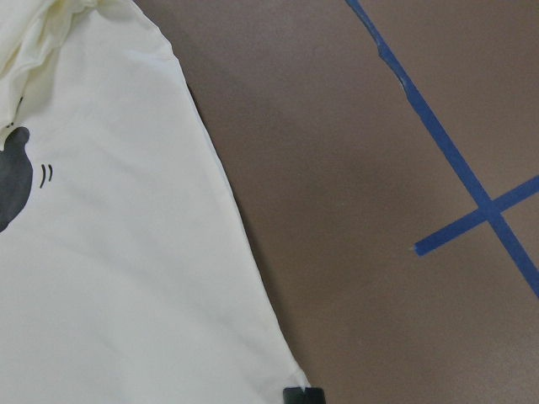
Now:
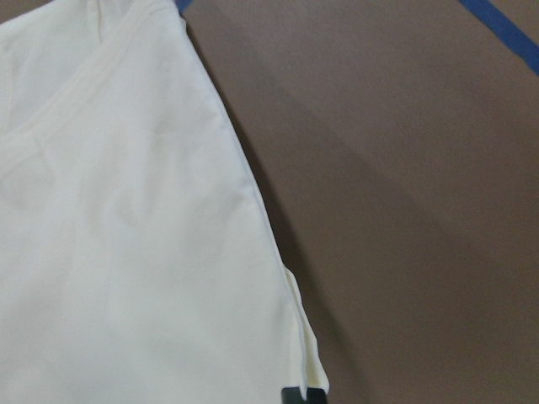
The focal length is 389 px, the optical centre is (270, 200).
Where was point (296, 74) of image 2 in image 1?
out of view
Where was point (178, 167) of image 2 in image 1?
[96, 19]
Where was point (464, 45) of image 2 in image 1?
out of view
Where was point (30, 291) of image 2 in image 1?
out of view
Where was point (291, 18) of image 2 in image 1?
out of view
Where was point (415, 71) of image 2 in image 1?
out of view
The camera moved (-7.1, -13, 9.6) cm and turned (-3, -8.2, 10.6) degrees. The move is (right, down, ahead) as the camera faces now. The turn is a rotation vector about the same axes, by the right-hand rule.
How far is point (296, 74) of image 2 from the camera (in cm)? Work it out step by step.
Same point in image 1: out of view, so can't triangulate
Estimated depth ≈ 24.1 cm
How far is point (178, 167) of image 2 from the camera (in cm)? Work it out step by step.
Same point in image 1: (96, 19)
Lens distortion: small
Without the rotation = (96, 19) rotated by (3, 8.2, -10.6) degrees = (125, 34)
Disparity in y = 34 − 167 = -133 px
Pixels from centre = 34 − 200 = -166 px
Depth = (focal length × move down − pixels from centre × move ahead) / disparity = (389 × (-13) − (-166) × 9.6) / (-133) = (-5057 − (-1593.6)) / (-133) = -3463.4 / (-133) = 26.0 cm
